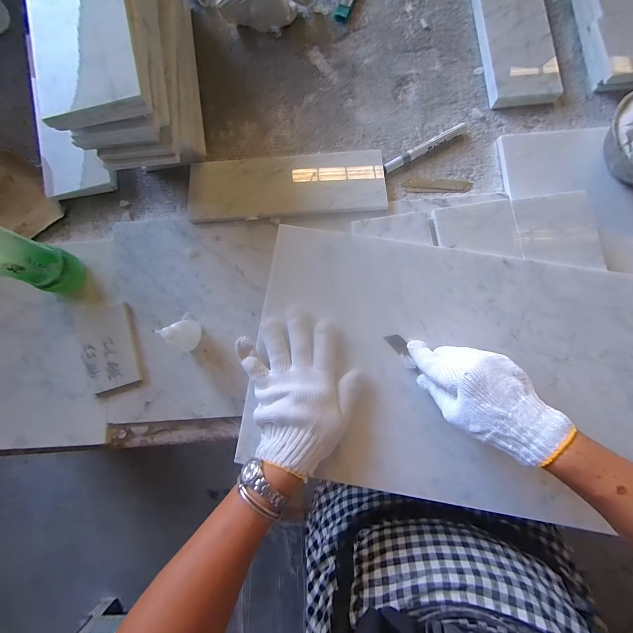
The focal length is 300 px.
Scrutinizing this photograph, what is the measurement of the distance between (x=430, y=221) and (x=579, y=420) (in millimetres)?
296

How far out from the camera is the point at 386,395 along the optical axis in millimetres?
359

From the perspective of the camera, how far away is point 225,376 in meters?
0.426

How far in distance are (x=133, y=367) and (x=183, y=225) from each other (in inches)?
8.81

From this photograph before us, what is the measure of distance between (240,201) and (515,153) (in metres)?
0.427

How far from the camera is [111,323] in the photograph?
428mm

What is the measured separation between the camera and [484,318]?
0.362m

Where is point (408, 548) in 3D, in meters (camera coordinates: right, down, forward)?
(0.113, 0.287, 0.363)

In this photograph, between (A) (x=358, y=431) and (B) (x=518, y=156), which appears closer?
(A) (x=358, y=431)

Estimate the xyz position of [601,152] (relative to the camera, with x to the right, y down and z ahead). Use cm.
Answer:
(42.0, -24.2, 43.7)

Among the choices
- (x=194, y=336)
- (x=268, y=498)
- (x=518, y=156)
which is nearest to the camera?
(x=268, y=498)

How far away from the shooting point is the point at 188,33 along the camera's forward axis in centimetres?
47.4

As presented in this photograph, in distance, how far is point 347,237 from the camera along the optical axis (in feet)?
1.258

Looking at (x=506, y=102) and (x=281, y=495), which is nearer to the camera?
(x=281, y=495)

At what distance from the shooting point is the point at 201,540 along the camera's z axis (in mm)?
269

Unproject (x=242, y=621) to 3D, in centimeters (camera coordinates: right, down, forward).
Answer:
(-12.7, 52.3, 50.5)

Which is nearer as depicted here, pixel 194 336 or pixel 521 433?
pixel 521 433

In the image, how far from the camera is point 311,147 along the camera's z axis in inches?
18.59

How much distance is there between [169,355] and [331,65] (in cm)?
53.6

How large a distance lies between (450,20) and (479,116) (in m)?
0.181

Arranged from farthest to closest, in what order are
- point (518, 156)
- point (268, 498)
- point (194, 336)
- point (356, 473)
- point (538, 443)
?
point (518, 156)
point (194, 336)
point (356, 473)
point (268, 498)
point (538, 443)

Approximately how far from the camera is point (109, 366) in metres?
0.416

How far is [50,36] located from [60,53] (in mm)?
22
